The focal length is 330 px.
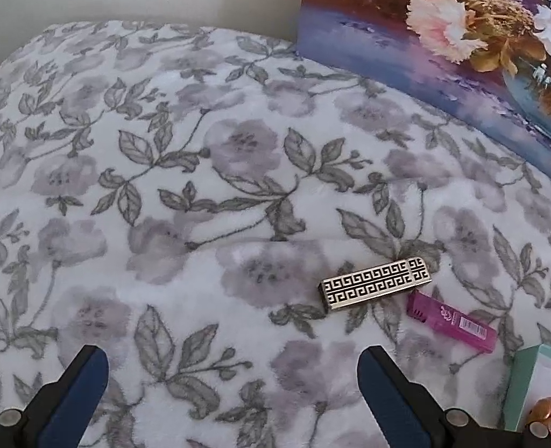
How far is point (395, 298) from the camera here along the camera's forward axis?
0.222 metres

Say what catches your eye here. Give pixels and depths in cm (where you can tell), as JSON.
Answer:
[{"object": "small black-and-white patterned case", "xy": [374, 282], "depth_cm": 21.3}, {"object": "grey floral blanket", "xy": [177, 189], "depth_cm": 25.8}, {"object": "flower painting", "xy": [501, 23]}, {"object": "pink lighter", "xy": [450, 319], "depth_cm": 20.6}, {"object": "teal-rimmed box", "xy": [527, 373]}]

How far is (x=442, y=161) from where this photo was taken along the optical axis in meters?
0.291

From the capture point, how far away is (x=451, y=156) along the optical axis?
0.973 feet

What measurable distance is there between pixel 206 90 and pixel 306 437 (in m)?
0.323

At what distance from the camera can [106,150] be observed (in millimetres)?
278

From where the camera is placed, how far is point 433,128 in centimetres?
31.4

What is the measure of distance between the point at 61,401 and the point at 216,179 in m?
0.217

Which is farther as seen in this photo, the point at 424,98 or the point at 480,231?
the point at 424,98

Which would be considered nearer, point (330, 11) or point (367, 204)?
point (367, 204)

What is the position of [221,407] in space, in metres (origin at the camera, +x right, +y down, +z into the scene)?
(-0.031, 0.113, 0.179)

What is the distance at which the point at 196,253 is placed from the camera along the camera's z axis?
0.740 feet

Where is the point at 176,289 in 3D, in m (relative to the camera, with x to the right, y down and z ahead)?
(-0.067, 0.044, 0.214)

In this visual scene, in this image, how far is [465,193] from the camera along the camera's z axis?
0.900 ft

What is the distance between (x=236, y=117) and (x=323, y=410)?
0.843 feet

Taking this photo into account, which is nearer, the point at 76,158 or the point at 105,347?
the point at 105,347

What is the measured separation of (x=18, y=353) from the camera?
0.179 metres

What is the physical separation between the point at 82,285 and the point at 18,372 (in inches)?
3.53
